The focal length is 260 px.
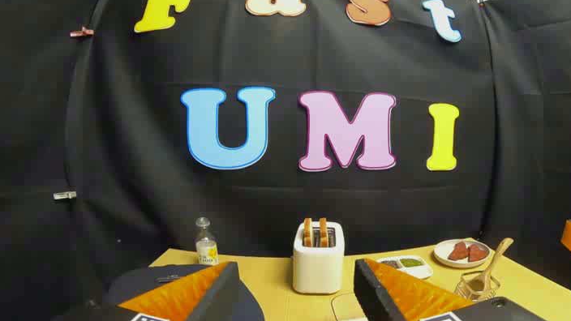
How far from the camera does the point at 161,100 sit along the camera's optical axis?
0.847 metres

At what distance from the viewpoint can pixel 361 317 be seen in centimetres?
47.1

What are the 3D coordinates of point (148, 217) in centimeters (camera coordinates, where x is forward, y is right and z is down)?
(83.4, -50.1, 24.2)

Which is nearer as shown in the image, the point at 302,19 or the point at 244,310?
the point at 244,310

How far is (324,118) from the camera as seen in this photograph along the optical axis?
86.6 cm

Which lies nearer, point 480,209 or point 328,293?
point 328,293

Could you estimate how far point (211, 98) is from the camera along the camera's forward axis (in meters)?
0.854

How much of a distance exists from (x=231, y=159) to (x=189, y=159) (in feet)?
0.497

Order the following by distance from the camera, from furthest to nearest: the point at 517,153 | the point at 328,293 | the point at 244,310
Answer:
the point at 517,153, the point at 328,293, the point at 244,310

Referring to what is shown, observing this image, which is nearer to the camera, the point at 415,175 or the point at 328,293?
the point at 328,293

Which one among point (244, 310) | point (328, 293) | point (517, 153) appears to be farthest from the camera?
point (517, 153)

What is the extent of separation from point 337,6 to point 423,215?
984 mm

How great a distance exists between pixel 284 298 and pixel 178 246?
472 mm

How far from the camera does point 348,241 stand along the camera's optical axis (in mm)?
874

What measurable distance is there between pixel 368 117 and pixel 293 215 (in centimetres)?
46.4

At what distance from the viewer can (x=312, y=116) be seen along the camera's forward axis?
2.840 feet

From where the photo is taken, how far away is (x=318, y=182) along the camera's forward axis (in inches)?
34.19

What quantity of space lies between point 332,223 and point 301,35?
0.744m

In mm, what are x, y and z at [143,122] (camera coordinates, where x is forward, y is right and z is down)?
(824, -509, -146)

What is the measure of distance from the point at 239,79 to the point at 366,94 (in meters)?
0.451

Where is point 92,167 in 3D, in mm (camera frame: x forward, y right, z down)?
(787, -735, 43)

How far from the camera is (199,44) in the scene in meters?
0.840

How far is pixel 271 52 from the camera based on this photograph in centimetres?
85.5
